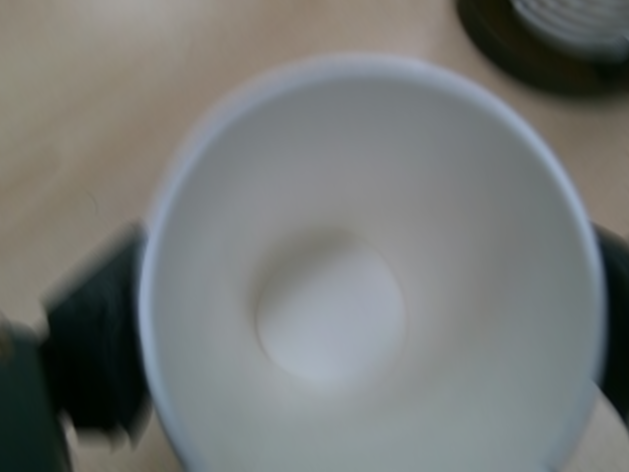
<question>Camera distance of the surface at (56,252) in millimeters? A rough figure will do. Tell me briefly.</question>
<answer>Approximately 154 mm.</answer>
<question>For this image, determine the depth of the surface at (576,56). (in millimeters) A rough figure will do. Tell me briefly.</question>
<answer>168 mm from the camera.</answer>
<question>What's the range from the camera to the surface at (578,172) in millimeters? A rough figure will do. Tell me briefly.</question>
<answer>Estimated at 171 mm.</answer>
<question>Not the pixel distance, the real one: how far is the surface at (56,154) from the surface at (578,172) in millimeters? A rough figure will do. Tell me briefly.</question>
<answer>Around 207 mm, point to point.</answer>
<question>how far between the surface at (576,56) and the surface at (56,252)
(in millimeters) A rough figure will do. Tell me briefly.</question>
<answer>Just about 214 mm.</answer>
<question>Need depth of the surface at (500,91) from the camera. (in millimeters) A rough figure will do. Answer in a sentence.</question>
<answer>That's 177 mm.</answer>
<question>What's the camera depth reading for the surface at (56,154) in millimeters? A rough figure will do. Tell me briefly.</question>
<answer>163 mm.</answer>
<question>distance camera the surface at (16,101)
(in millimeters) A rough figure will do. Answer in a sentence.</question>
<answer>The depth is 167 mm.</answer>
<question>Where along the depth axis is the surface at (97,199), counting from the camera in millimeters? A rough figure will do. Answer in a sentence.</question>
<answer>It's about 159 mm away.</answer>
